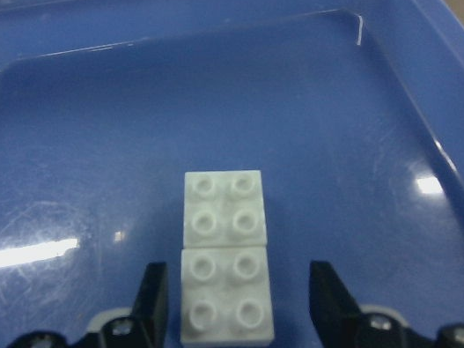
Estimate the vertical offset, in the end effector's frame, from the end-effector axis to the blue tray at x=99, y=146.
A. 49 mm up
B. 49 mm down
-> A. 49 mm up
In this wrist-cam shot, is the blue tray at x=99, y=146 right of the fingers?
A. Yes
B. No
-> B. No
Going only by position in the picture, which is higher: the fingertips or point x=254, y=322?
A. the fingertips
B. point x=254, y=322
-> A. the fingertips
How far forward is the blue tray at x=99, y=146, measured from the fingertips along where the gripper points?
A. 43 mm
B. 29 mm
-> A. 43 mm
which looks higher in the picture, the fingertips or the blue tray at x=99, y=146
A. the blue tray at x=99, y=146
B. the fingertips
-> A. the blue tray at x=99, y=146
